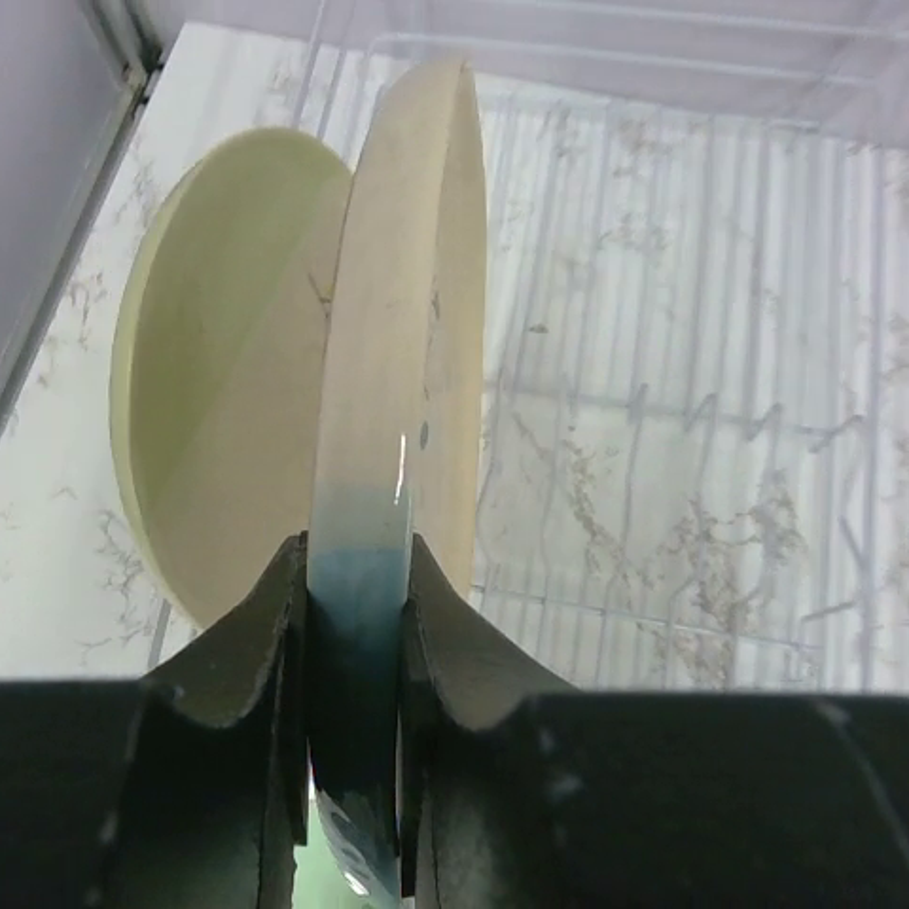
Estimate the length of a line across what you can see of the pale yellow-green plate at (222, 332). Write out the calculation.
True size ≈ 16.4 cm
Edge pixels: (188, 614), (248, 133)
Size in the image = √((248 - 188)² + (614 - 133)²) = 485 px
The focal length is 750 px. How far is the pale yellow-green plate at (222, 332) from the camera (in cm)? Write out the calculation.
Distance from the camera = focal length × true size / size in the image = 750 × 16.4 / 485 = 25.4 cm
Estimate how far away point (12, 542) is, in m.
0.42
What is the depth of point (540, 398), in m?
0.42
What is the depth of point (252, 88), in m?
0.49
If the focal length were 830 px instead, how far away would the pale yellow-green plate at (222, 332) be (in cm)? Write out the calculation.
Distance from the camera = focal length × true size / size in the image = 830 × 16.4 / 485 = 28.1 cm
